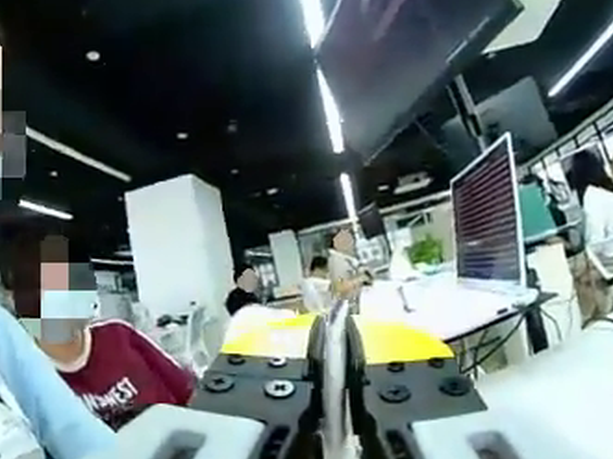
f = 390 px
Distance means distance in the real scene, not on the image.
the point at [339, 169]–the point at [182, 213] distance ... 94 in.
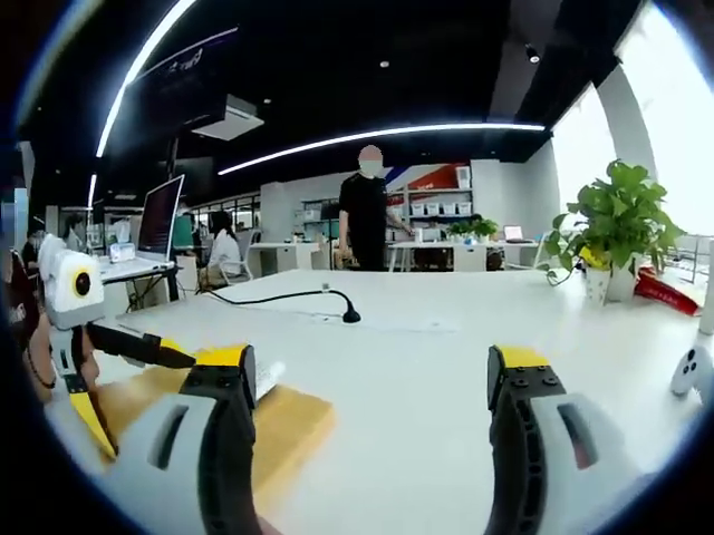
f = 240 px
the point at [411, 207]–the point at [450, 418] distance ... 201 in.
